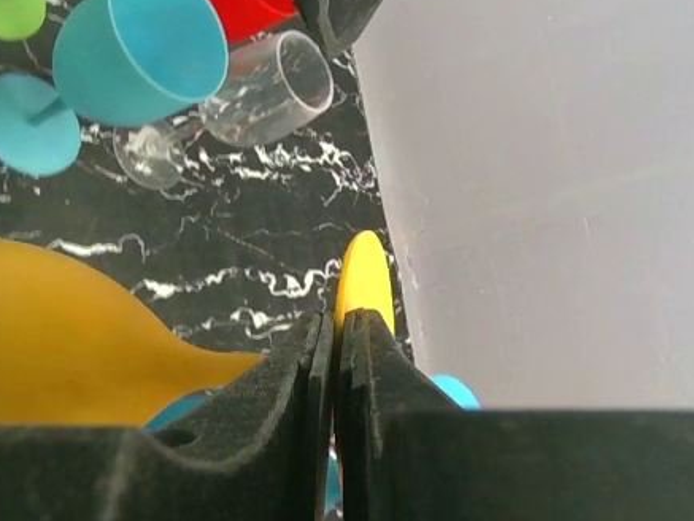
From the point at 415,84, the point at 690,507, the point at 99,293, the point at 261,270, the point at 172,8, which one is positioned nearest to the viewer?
the point at 690,507

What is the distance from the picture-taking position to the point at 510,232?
740mm

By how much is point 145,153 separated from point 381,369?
1.541 ft

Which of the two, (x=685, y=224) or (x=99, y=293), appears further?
(x=685, y=224)

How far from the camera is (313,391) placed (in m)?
0.104

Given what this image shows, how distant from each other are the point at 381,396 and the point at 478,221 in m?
0.695

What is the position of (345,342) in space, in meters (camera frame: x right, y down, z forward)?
(0.000, 0.016, 0.123)

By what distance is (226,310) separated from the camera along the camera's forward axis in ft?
1.834

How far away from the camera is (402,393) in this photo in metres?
0.089

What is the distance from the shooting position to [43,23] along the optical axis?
0.476 m

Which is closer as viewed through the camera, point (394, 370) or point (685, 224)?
point (394, 370)

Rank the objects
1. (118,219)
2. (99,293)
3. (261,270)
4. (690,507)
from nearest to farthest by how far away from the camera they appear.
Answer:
(690,507) → (99,293) → (118,219) → (261,270)

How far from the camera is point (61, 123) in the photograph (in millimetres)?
467

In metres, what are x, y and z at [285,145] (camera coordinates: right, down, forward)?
(-0.066, -0.123, 0.672)

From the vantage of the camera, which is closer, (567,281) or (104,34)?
(104,34)

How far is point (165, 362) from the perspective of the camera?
0.573 ft

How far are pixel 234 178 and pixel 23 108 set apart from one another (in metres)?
0.199

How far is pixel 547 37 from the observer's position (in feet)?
2.302

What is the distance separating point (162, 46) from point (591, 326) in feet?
1.746

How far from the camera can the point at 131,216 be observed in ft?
1.642

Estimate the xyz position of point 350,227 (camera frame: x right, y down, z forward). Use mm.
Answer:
(4, -38, 732)

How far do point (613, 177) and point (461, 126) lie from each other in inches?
7.66

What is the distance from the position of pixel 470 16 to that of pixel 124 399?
2.318 feet
